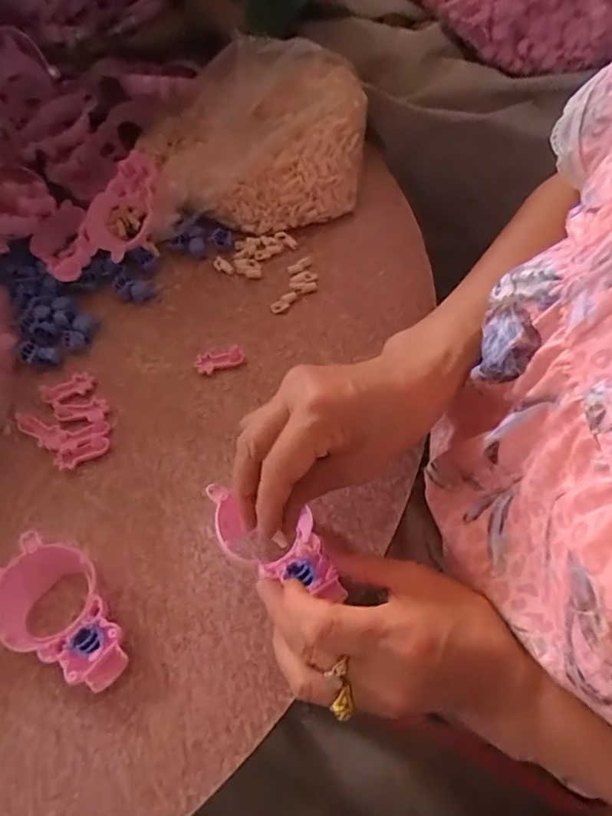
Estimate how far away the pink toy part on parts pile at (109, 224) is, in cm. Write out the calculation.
Endpoints: (153, 160), (62, 281)
Real span ≈ 13.8 cm
Apparent span = √((153 - 62)² + (281 - 160)²) = 151 px
Focal length ≈ 500 px
Distance = focal length · real span / apparent span = 500 · 13.8 / 151 = 45.7 cm
